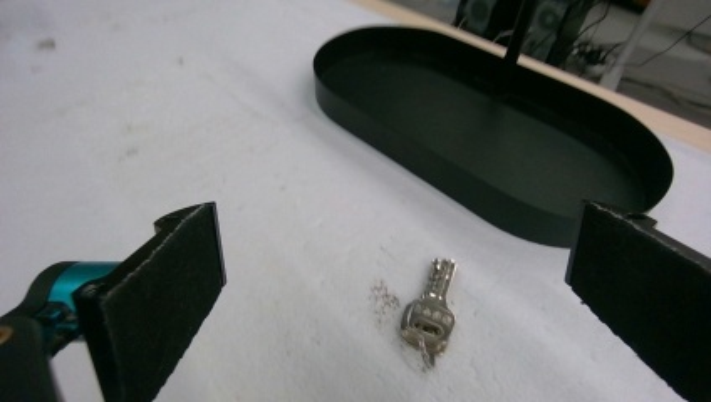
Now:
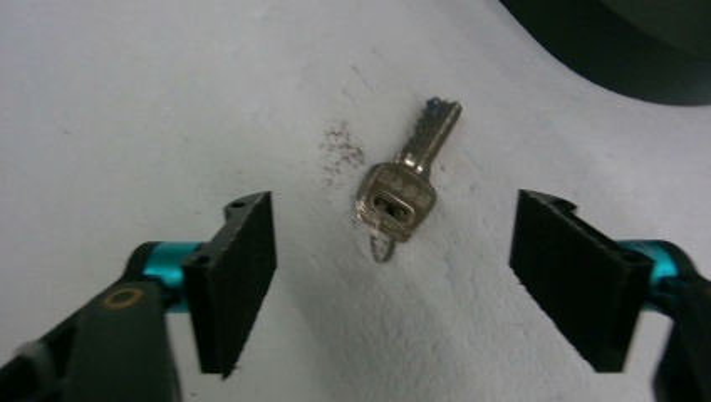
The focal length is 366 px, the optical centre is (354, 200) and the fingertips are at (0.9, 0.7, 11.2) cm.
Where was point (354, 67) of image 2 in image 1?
[381, 248]
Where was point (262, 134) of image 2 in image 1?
[328, 294]
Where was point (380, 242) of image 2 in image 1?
[423, 357]
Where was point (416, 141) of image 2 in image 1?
[431, 285]
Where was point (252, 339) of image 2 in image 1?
out of view
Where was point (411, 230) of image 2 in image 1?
[444, 341]
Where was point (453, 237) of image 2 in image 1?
[472, 348]
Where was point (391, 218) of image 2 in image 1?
[429, 334]
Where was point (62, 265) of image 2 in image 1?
out of view
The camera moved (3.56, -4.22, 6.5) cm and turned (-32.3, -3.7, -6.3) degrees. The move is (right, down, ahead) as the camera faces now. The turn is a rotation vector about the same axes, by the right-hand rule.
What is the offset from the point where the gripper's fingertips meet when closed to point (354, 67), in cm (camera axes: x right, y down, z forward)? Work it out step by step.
Same point in image 1: (381, 248)
Lens distortion: small
Without the rotation = (381, 248) rotated by (32.3, 3.7, 6.3) degrees = (415, 35)
Parallax in x = 415 - 354 = 61 px
Pixels from centre = 415 - 354 = 61 px
Depth = (focal length × move right - pixels from centre × move ahead) / parallax = (366 × 3.56 - 61 × 6.5) / 61 = (1302.96 - 396.5) / 61 = 906.46 / 61 = 14.9 cm
Right of the camera = (x - centre x) × depth / focal length = (354 - 354) × 14.9 / 366 = 0.0 cm
Down from the camera = (y - centre y) × depth / focal length = (67 - 200) × 14.9 / 366 = -5.4 cm
Offset = (right, down, depth) - fingertips = (0.0, -5.4, 14.9) - (0.9, 0.7, 11.2) = (-0.9, -6.1, 3.7) cm
Between the fingers? no
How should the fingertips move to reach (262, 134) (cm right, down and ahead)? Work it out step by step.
Same point in image 1: (328, 294)
Lens distortion: small
Without the rotation = (328, 294) rotated by (32.3, 3.7, 6.3) degrees = (353, 80)
Parallax in x = 353 - 262 = 91 px
Pixels from centre = 353 - 354 = -1 px
Depth = (focal length × move right - pixels from centre × move ahead) / parallax = (366 × 3.56 - (-1) × 6.5) / 91 = (1302.96 - (-6.5)) / 91 = 1309.46 / 91 = 14.4 cm
Right of the camera = (x - centre x) × depth / focal length = (262 - 354) × 14.4 / 366 = -3.6 cm
Down from the camera = (y - centre y) × depth / focal length = (134 - 200) × 14.4 / 366 = -2.6 cm
Offset = (right, down, depth) - fingertips = (-3.6, -2.6, 14.4) - (0.9, 0.7, 11.2) = (-4.5, -3.3, 3.2) cm
Between the fingers? no
